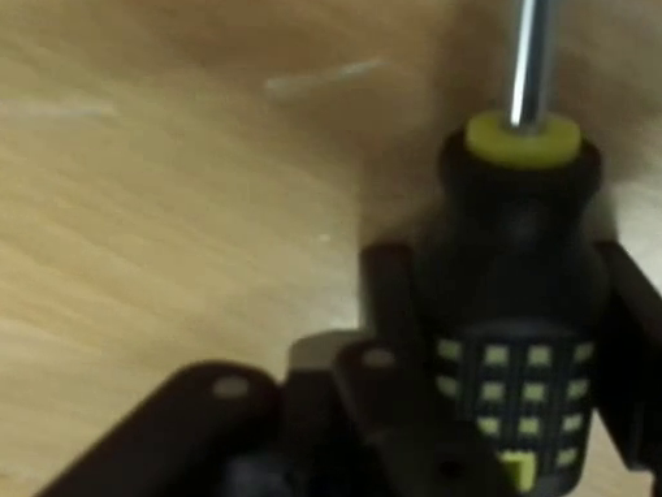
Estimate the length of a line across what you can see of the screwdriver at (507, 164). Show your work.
Real size ≈ 2.4 cm
Endpoints: (438, 168), (599, 160)
Size in the image = √((599 − 438)² + (168 − 160)²) = 161 px
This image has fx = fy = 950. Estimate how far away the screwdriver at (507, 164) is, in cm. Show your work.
Depth = focal length × real size / size in the image = 950 × 2.4 / 161 = 14.2 cm
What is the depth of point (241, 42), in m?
0.147
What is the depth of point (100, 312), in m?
0.176
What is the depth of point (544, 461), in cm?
14.8
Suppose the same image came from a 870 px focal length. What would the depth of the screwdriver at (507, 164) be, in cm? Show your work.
Depth = focal length × real size / size in the image = 870 × 2.4 / 161 = 13.0 cm
